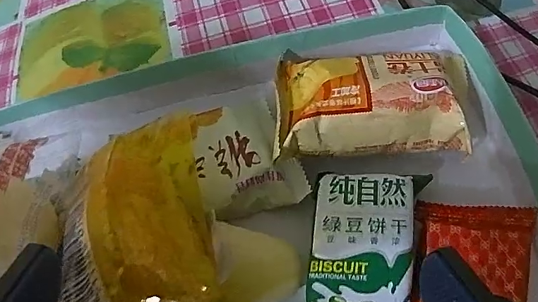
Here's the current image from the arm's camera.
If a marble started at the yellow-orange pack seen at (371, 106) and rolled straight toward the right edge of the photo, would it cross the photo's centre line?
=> No.
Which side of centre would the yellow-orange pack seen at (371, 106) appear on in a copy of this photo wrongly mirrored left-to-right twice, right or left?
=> Right.
